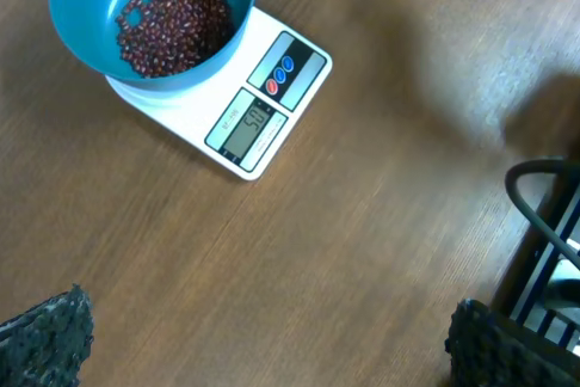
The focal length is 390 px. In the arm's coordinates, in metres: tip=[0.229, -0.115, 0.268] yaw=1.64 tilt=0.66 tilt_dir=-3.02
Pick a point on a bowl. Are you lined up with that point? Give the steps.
Bowl: at (80, 24)
Going straight down, the gripper lands at: (287, 274)
Offset right in the picture ≈ -0.180 m
Offset up in the picture ≈ 0.213 m
Picture right, in the arm's axes = (cos(yaw), sin(yaw)) = (cos(1.64), sin(1.64)) = (-0.069, 0.998)
Picture up, in the arm's axes = (-sin(yaw), cos(yaw)) = (-0.998, -0.069)
Move = offset right * picture right + offset up * picture up = -0.180 * (-0.069, 0.998) + 0.213 * (-0.998, -0.069) = (-0.200, -0.194) m
Target = tip + move = (0.229, -0.115) + (-0.200, -0.194) = (0.029, -0.309) m
Length of the move = sqrt((-0.200)^2 + (-0.194)^2) = 0.279 m
Lined up (within 0.02 m)? 0.279 >= 0.02, so no
